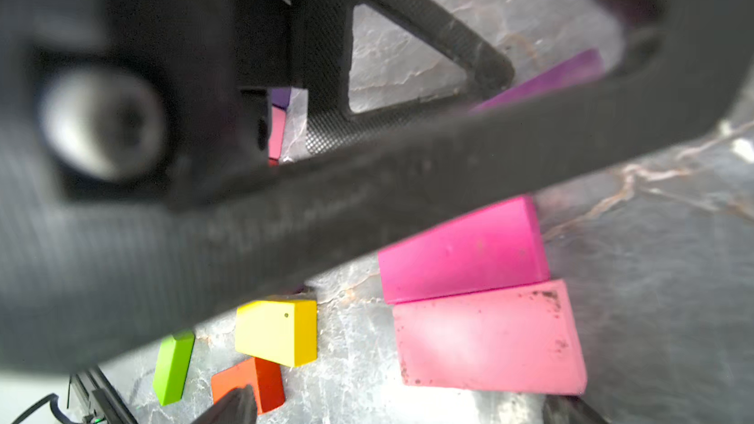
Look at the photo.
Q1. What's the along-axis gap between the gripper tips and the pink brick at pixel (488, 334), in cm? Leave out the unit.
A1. 0.9

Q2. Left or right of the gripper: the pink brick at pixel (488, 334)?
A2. right

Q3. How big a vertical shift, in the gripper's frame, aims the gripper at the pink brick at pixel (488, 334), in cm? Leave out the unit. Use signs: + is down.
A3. -1.7

